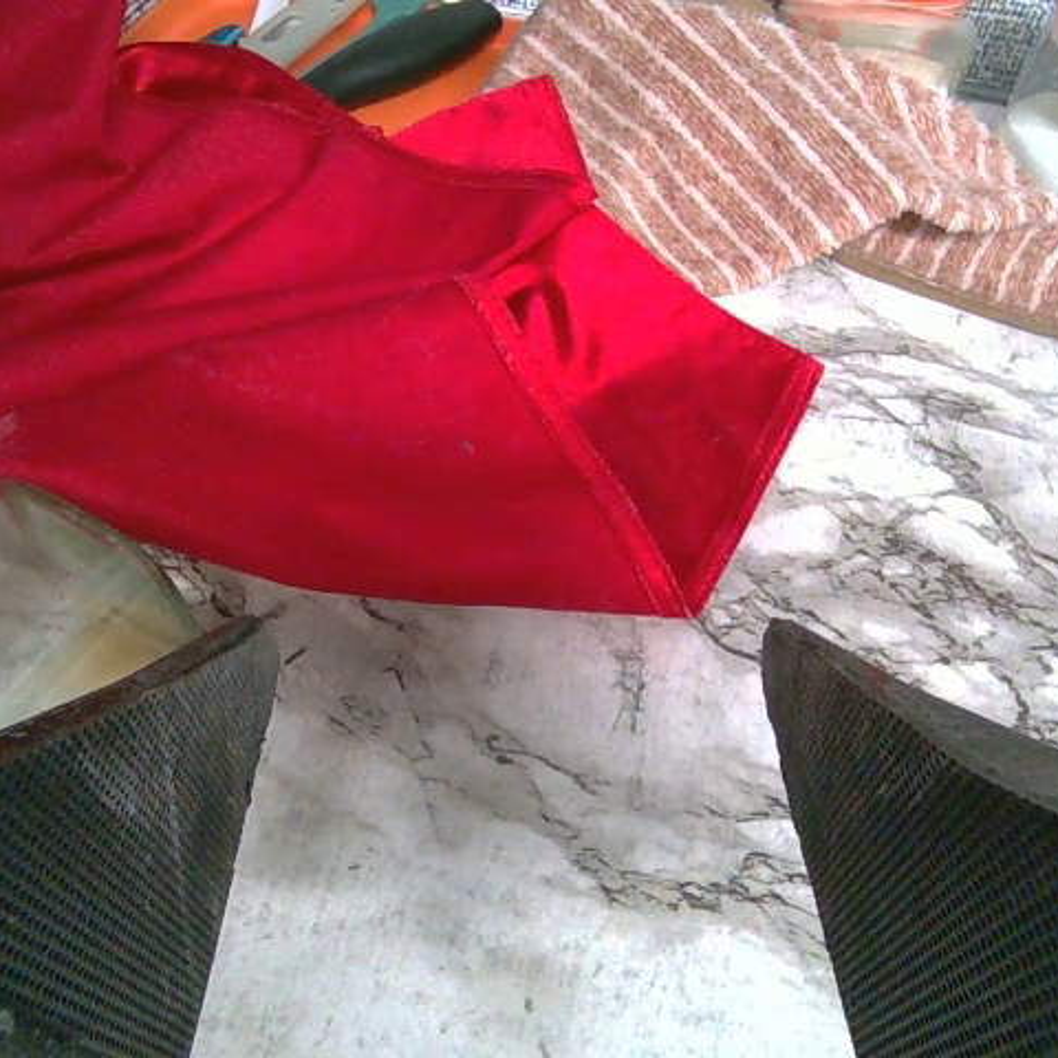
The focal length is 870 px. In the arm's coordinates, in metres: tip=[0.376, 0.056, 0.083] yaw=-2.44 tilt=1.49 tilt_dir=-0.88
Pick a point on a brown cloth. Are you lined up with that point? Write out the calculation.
Brown cloth: at (752, 148)
Going straight down, the gripper lands at: (481, 785)
Offset right in the image ≈ 0.091 m
Offset up in the image ≈ 0.218 m
Image right, in the arm's axes = (cos(yaw), sin(yaw)) = (cos(-2.44), sin(-2.44)) = (-0.764, -0.645)
Image up, in the arm's axes = (-sin(yaw), cos(yaw)) = (0.645, -0.764)
Move = offset right × image right + offset up × image up = 0.091 × (-0.764, -0.645) + 0.218 × (0.645, -0.764) = (0.071, -0.225) m
New position = tip + move = (0.376, 0.056) + (0.071, -0.225) = (0.447, -0.169) m
Length of the move = √(0.071² + (-0.225)²) = 0.236 m
Lined up (within 0.02 m)? 0.236 ≥ 0.02, so no
